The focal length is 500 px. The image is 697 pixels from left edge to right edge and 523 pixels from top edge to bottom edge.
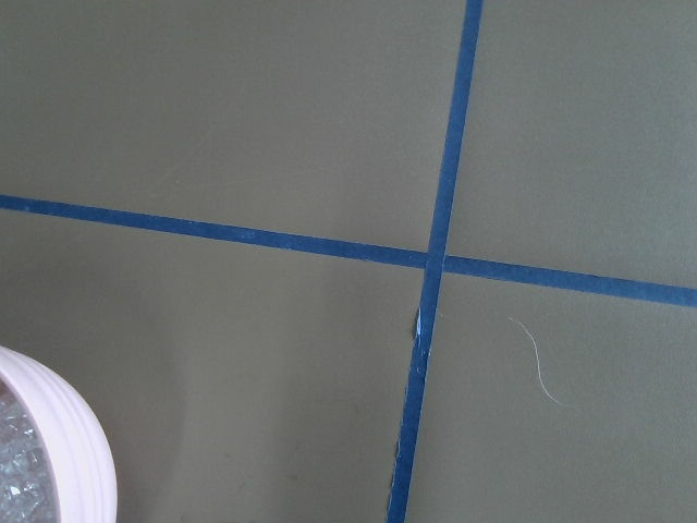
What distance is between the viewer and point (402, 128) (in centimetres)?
31.9

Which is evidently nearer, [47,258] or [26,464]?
[26,464]

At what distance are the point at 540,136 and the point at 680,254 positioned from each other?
0.102 metres

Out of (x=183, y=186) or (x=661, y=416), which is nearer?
(x=661, y=416)

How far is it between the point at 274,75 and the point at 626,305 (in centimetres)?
26.1

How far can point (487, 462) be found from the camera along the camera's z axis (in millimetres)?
283

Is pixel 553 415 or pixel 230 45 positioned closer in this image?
pixel 553 415

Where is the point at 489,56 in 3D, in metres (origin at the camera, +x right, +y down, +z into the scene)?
(0.087, -0.128, 0.315)

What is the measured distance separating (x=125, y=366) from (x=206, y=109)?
0.180m

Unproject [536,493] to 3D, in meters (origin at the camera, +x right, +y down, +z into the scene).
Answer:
(0.103, 0.128, 0.277)

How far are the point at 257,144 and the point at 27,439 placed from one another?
0.223m

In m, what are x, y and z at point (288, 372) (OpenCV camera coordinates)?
(-0.038, 0.069, 0.310)

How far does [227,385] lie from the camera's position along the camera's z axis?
31.5 centimetres

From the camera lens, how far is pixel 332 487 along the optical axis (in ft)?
0.970

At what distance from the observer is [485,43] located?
0.317 meters

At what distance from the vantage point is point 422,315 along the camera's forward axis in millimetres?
300

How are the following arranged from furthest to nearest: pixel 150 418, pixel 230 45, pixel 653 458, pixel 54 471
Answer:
pixel 230 45
pixel 150 418
pixel 653 458
pixel 54 471

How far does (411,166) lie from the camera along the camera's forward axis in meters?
0.314

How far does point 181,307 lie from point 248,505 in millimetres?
128

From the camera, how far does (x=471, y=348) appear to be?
0.293 m

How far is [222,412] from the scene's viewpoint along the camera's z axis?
1.027 feet

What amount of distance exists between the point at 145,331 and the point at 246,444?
99 mm

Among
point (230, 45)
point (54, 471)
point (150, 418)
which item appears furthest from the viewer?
point (230, 45)
